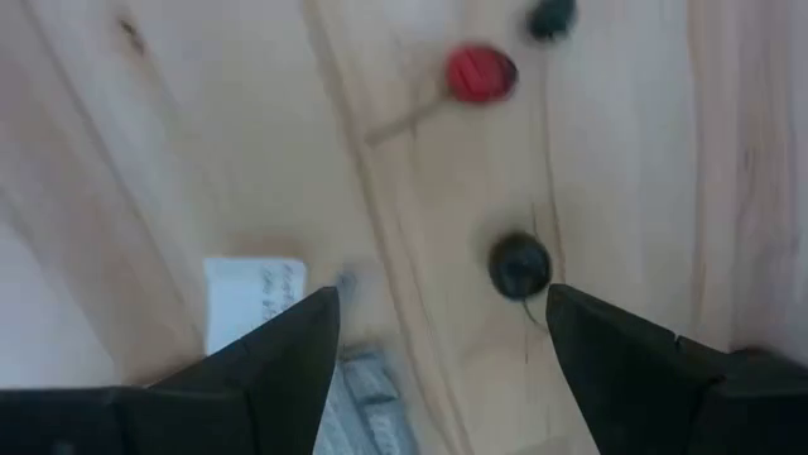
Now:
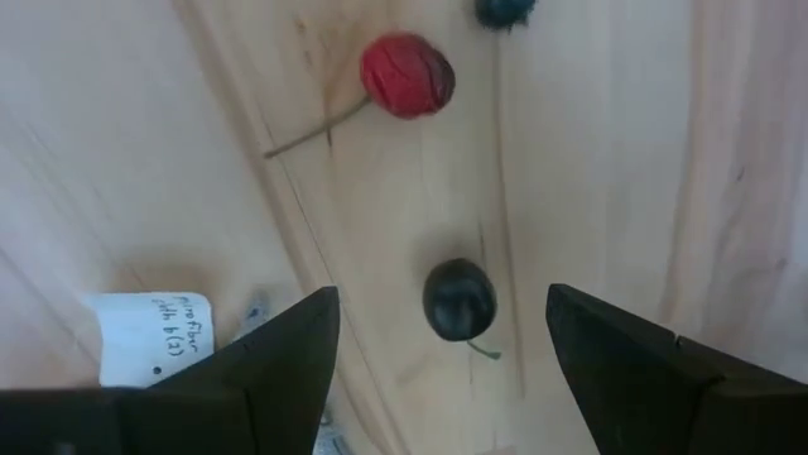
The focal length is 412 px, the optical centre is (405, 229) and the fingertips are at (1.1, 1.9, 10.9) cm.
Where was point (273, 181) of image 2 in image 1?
[367, 165]
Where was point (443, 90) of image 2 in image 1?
[509, 82]
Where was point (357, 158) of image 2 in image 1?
[435, 146]
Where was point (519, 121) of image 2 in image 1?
[563, 115]
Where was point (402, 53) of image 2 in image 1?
[481, 55]
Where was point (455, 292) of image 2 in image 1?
[518, 255]
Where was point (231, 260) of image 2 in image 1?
[326, 235]
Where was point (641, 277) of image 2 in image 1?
[671, 256]
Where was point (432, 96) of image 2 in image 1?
[502, 85]
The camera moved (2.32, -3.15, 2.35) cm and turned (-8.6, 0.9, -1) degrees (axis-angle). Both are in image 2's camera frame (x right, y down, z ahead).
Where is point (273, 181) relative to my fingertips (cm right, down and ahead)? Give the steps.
In image 1: (367, 165)
Lens distortion: small
With the camera's turn undone = (367, 165) rotated by (8.6, -0.9, 1) degrees = (361, 99)
Disparity in x = 361 − 273 = 88 px
Pixels from centre = 361 − 405 = -44 px
Depth = (focal length × move right − pixels from centre × move ahead) ÷ disparity = (412 × 2.32 − (-44) × 2.35) ÷ 88 = (955.84 − (-103.4)) ÷ 88 = 1059.24 ÷ 88 = 12.0 cm
Right of the camera = (x − centre x) × depth ÷ focal length = (273 − 405) × 12.0 ÷ 412 = -3.8 cm
Down from the camera = (y − centre y) × depth ÷ focal length = (181 − 229) × 12.0 ÷ 412 = -1.4 cm
Offset = (right, down, depth) − fingertips = (-3.8, -1.4, 12.0) − (1.1, 1.9, 10.9) = (-4.9, -3.3, 1.1) cm
Between the fingers? no
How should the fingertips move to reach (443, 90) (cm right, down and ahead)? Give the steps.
In image 1: (509, 82)
Lens distortion: small
With the camera's turn undone = (509, 82) rotated by (8.6, -0.9, 1) degrees = (512, 11)
Disparity in y = 11 − 90 = -79 px
Pixels from centre = 11 − 229 = -218 px
Depth = (focal length × move down − pixels from centre × move ahead) ÷ disparity = (412 × (-3.15) − (-218) × 2.35) ÷ (-79) = (-1297.8 − (-512.3)) ÷ (-79) = -785.5 ÷ (-79) = 9.9 cm
Right of the camera = (x − centre x) × depth ÷ focal length = (443 − 405) × 9.9 ÷ 412 = 0.9 cm
Down from the camera = (y − centre y) × depth ÷ focal length = (90 − 229) × 9.9 ÷ 412 = -3.3 cm
Offset = (right, down, depth) − fingertips = (0.9, -3.3, 9.9) − (1.1, 1.9, 10.9) = (-0.2, -5.2, -1.0) cm
Between the fingers? no
